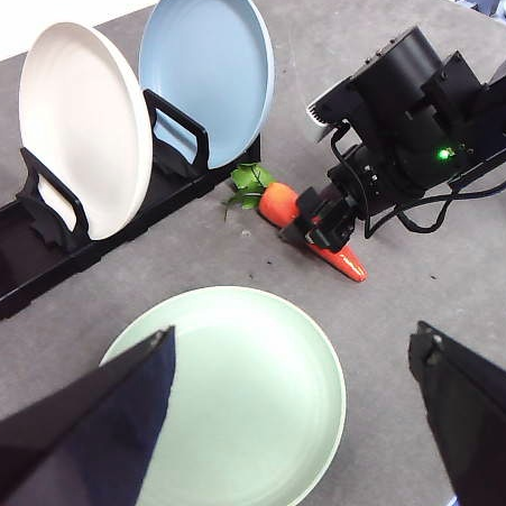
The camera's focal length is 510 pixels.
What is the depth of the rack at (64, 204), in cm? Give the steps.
True size ≈ 12.1 cm
Opposite edges: (32, 153), (99, 260)
Apparent size = √((99 − 32)² + (260 − 153)²) = 126 px
Distance from the camera = focal length × true size ÷ apparent size = 510 × 12.1 ÷ 126 = 49.0 cm
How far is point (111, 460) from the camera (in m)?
0.10
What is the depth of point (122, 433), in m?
0.10
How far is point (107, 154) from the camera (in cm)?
48.1
